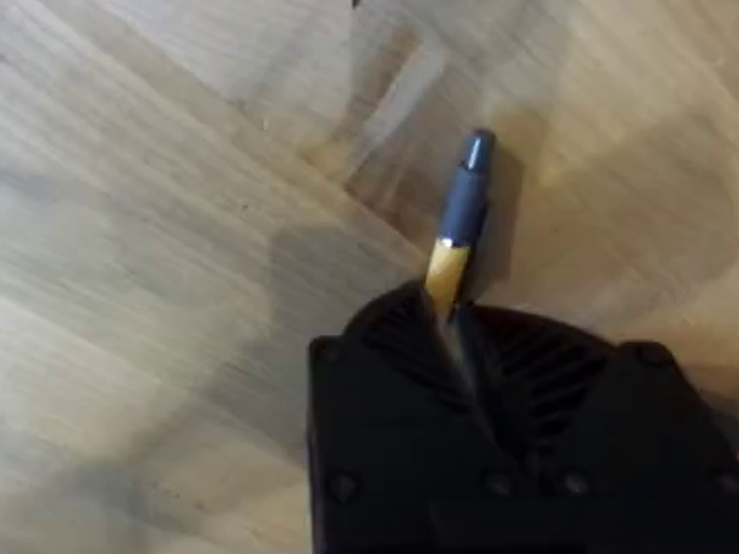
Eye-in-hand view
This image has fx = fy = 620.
1. Tell me whether pixel 252,465 is closer to the camera than pixel 479,170. (yes/no)
no
2. What's the depth of pixel 384,159 in this frame (millimetres)? Roughly is fine.
184
3. please estimate depth for pixel 435,16
Give it in millimetres. Roughly is fine.
168
